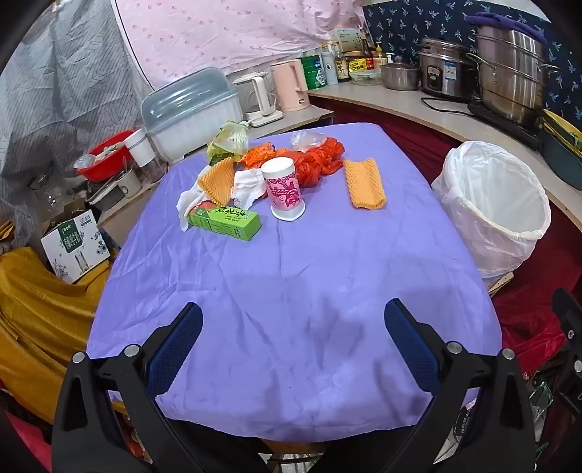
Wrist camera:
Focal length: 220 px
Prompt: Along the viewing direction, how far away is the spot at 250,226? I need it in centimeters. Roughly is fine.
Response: ~35 cm

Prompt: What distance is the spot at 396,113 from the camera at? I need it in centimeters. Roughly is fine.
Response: ~57 cm

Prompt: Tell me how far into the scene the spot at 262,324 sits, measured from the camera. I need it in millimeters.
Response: ~251 mm

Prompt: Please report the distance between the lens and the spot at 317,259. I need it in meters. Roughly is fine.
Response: ~0.30 m

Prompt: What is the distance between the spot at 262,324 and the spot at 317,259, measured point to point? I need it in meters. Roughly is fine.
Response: ~0.11 m

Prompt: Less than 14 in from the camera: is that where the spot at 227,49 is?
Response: No

